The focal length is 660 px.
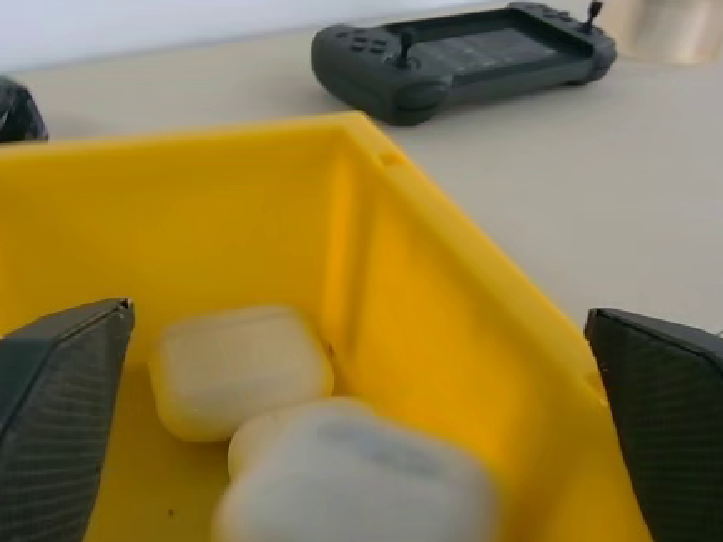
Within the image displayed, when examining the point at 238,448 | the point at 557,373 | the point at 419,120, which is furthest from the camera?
the point at 419,120

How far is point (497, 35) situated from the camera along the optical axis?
1.792 ft

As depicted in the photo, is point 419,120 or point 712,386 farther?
point 419,120

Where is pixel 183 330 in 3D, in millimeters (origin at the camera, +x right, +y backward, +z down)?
(-60, -216, 20)

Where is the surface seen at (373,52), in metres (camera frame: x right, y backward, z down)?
(0.007, -0.461, -0.153)

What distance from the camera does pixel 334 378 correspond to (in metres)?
0.238

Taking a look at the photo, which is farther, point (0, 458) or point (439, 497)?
point (439, 497)

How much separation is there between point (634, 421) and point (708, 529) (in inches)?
0.77

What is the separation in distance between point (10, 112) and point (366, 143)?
24.8 cm

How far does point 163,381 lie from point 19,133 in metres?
0.230

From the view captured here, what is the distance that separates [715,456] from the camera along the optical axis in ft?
0.234

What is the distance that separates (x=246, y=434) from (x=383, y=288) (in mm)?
61

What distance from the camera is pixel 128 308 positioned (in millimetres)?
96

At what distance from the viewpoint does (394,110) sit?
0.439 meters

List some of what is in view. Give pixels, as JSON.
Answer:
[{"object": "white case", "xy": [354, 526]}]

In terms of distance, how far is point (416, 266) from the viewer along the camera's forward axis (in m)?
0.185

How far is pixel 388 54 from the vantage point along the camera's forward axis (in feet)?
1.514

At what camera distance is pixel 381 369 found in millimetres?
218
